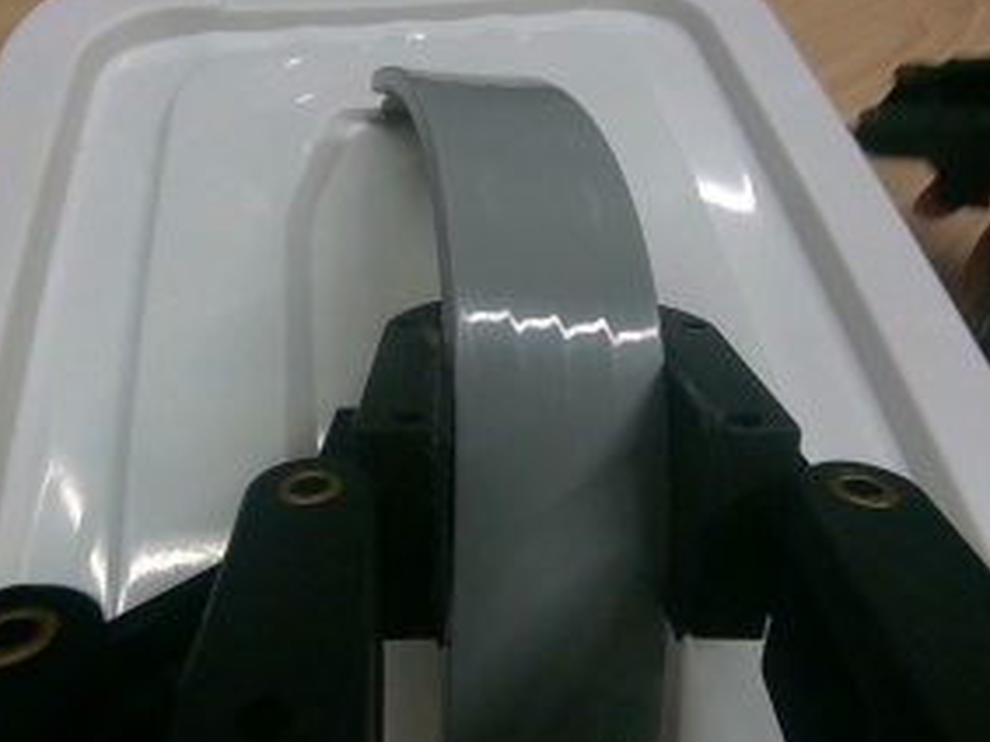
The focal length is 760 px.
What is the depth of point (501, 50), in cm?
20.3
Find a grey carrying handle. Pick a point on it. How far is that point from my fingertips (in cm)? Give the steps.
Where the fingertips would meet: at (537, 394), depth ≈ 11.4 cm
Grey carrying handle: at (557, 631), depth ≈ 7.9 cm
Forward = object depth - fingertip depth = 7.9 - 11.4 = -3.5 cm
Right of the fingertips ≈ -0.1 cm
Down from the fingertips ≈ 2.2 cm
Straight-line distance = sqrt(forward^2 + right^2 + down^2) = sqrt((-3.5)^2 + (-0.1)^2 + 2.2^2) = 4.1 cm
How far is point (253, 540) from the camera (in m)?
0.063
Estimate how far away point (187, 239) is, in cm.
16.4
